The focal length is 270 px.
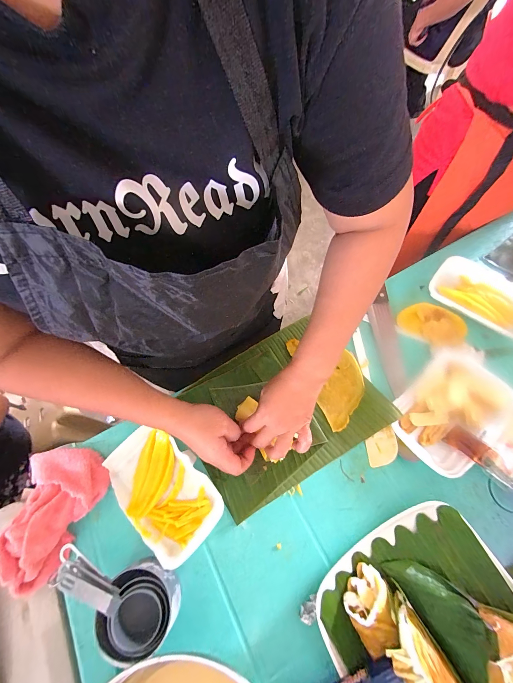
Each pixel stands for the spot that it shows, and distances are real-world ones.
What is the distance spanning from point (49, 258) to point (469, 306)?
599 millimetres

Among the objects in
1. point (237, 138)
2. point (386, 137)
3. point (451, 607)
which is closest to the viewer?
point (237, 138)

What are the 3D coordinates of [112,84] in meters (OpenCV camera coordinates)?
(-0.073, -0.130, 0.138)

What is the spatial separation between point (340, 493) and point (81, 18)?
0.51 meters

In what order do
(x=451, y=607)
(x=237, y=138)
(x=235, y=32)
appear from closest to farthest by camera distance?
(x=235, y=32), (x=237, y=138), (x=451, y=607)

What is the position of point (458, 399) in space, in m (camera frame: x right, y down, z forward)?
(0.322, 0.092, 0.437)

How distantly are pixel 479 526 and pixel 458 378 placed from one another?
0.693 ft

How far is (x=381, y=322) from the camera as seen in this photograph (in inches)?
19.89

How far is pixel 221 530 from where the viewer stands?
389mm

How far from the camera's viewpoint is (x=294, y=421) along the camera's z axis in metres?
0.35

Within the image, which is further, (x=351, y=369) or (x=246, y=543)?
(x=351, y=369)

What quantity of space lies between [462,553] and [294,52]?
54.8 cm

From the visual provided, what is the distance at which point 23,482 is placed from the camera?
2.291ft

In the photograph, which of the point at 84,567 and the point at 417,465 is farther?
the point at 417,465

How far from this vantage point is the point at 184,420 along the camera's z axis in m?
0.34

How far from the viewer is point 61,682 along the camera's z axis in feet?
1.10

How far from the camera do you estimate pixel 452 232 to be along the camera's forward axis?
0.60 metres

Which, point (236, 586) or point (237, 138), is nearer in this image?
point (237, 138)

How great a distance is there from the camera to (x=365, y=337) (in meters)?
0.50

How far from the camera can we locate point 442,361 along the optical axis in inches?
18.40

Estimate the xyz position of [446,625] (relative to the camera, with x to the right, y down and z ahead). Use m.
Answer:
(0.222, 0.333, 0.321)

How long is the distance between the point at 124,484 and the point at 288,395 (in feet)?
0.94

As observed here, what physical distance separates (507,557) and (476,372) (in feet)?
0.83
